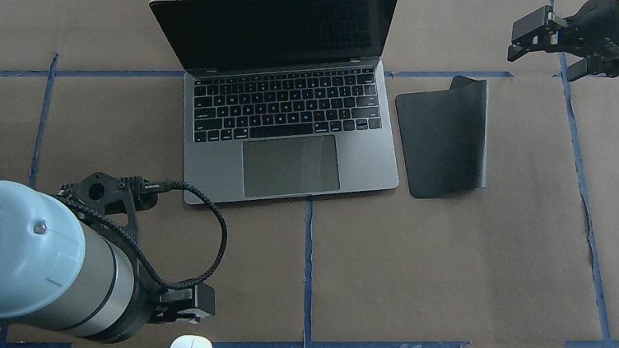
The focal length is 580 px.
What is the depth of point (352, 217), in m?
0.82
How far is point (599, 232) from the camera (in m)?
0.82
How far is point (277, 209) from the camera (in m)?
0.82
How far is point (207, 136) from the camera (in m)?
0.85
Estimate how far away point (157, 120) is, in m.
0.87
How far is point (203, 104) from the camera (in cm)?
86.6
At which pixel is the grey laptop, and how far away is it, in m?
(306, 76), 0.889 m
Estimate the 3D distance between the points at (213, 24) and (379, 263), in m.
0.44
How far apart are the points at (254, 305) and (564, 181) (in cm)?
47.6
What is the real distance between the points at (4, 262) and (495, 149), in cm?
69.5
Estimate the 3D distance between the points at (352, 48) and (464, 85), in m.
0.18
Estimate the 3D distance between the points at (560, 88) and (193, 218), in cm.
59.0
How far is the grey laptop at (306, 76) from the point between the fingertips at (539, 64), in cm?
33.7
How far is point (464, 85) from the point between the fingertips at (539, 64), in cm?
14.7
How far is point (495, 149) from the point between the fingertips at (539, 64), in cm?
15.2
